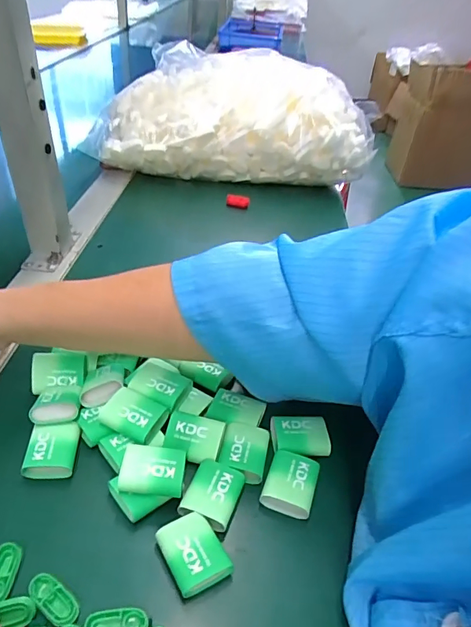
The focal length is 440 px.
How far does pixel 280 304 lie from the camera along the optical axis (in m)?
0.28

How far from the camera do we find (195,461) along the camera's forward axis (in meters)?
0.32

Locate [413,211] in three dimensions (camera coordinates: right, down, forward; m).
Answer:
(0.097, -0.055, 0.255)

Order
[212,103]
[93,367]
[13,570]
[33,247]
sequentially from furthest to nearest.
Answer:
1. [212,103]
2. [33,247]
3. [93,367]
4. [13,570]

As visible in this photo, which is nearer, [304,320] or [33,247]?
[304,320]

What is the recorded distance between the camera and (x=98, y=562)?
0.862ft

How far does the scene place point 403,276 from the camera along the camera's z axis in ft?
0.78

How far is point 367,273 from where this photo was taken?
0.25 m

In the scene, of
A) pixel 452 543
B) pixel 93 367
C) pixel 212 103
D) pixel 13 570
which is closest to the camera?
pixel 452 543

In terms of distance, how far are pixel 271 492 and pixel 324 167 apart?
22.87 inches

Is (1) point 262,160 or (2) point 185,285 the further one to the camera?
(1) point 262,160

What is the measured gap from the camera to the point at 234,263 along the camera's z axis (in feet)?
0.96

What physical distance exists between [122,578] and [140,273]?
202 mm

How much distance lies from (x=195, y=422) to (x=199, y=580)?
11.1 cm

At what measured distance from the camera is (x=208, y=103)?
69.6cm

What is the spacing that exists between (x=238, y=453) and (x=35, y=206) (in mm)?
355

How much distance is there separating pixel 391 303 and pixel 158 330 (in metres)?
0.16

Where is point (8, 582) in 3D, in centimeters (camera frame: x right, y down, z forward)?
(-13.1, 15.5, 23.3)

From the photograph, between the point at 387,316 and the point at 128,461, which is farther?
the point at 128,461

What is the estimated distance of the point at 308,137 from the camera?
0.72 metres

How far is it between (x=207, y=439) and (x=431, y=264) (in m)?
0.19

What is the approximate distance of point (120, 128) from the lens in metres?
0.74

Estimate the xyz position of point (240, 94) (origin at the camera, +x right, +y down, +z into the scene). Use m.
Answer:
(0.006, -0.342, 0.744)
